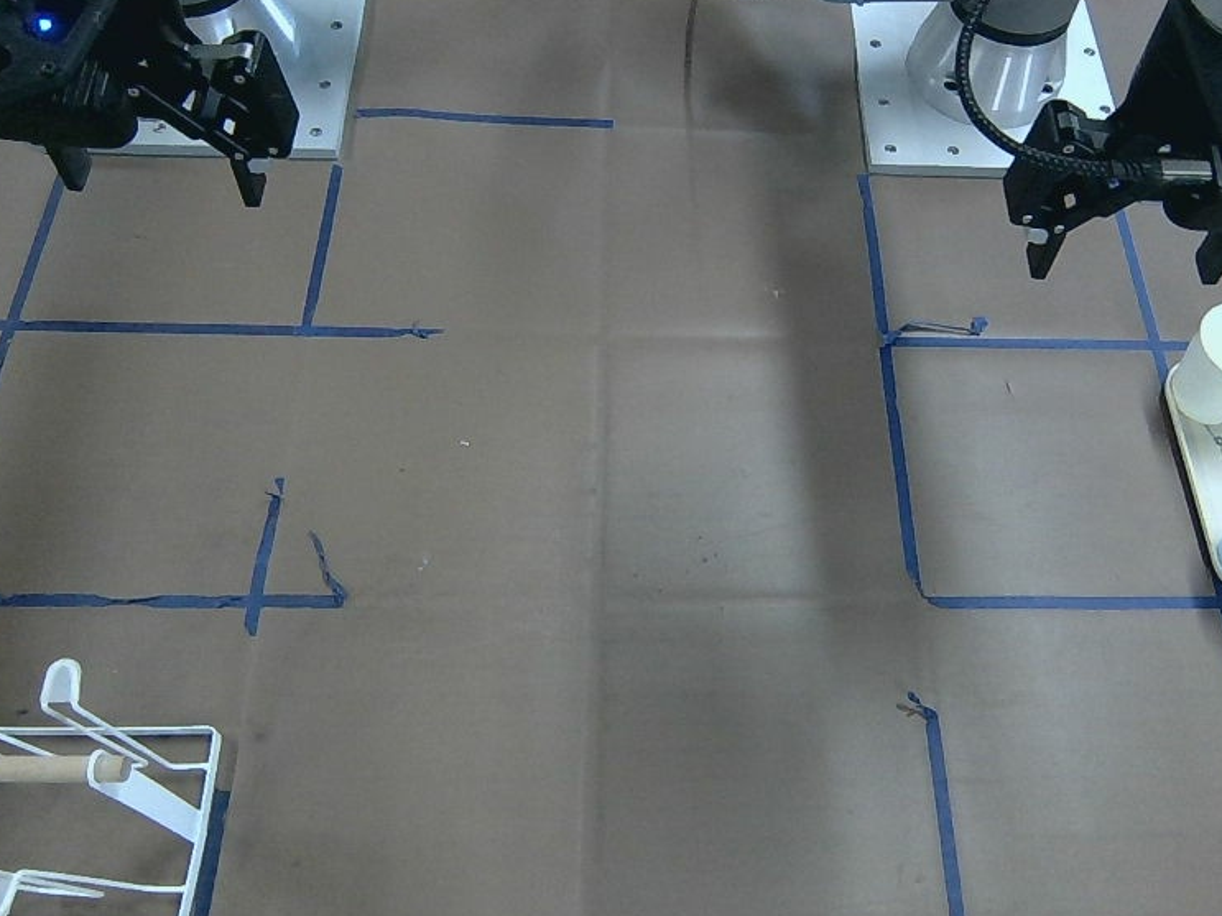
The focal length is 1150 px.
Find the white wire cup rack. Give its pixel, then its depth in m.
(55, 860), 0.747 m
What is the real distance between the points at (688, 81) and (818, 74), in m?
0.129
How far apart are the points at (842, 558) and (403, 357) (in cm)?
39.6
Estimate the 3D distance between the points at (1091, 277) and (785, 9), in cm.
40.5
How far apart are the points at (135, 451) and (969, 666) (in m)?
0.662
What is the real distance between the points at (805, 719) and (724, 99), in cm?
60.3
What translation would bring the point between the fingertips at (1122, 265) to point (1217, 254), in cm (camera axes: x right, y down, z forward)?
4.4, -0.4, -1.5
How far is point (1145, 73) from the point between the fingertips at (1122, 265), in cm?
13.3
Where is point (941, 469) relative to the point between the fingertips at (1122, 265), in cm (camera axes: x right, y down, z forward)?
-2.9, 12.0, 31.0
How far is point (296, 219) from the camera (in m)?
1.022
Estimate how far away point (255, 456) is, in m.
0.901
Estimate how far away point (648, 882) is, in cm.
75.7
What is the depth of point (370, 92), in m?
1.096
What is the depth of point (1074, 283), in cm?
103.0
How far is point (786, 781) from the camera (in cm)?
79.7
